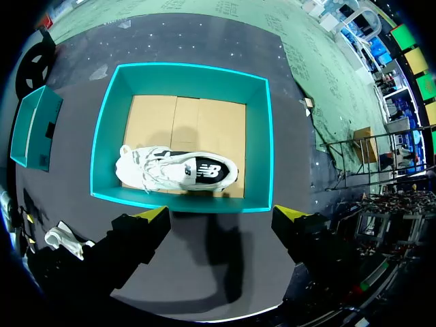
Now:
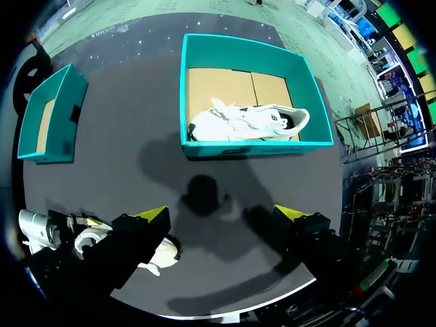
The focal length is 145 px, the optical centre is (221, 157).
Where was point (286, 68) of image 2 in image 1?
[247, 94]
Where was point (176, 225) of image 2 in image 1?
hidden
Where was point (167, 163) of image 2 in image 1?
hidden
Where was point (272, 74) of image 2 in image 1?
[228, 100]
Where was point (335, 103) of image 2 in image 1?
[333, 124]
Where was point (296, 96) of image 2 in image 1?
[250, 128]
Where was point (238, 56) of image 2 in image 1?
[179, 82]
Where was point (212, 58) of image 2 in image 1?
[152, 86]
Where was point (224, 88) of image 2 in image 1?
[162, 120]
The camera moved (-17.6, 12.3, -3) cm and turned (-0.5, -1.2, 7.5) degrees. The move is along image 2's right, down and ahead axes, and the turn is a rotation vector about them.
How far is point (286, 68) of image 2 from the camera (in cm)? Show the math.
In image 1: (247, 94)
Lens distortion: too large to triangulate
Depth ≈ 39.9 cm
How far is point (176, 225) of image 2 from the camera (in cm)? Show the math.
In image 1: hidden, so can't triangulate
Depth ≈ 32.9 cm
